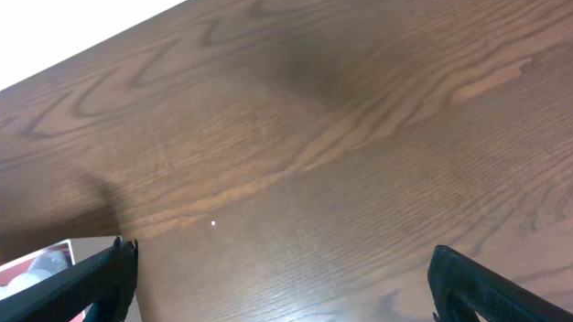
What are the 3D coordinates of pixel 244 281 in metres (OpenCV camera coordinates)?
(-0.054, 0.157, 0.388)

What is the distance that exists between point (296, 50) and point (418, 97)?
188 millimetres

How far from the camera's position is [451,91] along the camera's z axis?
403mm

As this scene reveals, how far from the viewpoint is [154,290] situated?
0.400m

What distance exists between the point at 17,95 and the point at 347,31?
1.837ft

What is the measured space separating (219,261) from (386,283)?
0.709 ft

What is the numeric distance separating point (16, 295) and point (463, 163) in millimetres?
429

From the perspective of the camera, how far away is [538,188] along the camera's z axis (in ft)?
1.195

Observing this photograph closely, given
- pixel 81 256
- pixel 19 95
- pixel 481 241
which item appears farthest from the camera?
pixel 19 95

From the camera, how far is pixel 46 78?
49.6 cm

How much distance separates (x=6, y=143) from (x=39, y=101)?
8.6 centimetres

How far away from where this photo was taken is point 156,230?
1.367 feet

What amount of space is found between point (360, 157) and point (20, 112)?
1.836 ft

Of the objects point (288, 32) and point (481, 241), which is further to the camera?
point (288, 32)

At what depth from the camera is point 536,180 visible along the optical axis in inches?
14.43

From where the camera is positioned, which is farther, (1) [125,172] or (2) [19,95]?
(2) [19,95]

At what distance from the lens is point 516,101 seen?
38.9 cm

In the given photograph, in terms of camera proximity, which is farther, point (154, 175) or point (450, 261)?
point (154, 175)

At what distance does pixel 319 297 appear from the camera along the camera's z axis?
0.372 m

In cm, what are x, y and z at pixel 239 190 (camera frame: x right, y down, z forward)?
(-6.6, 4.1, 41.3)

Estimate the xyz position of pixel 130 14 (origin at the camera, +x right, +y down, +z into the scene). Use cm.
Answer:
(-25.5, -24.1, 47.6)

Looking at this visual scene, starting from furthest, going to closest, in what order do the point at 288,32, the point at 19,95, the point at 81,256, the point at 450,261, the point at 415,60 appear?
1. the point at 19,95
2. the point at 288,32
3. the point at 415,60
4. the point at 81,256
5. the point at 450,261

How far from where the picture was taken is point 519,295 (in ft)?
0.210
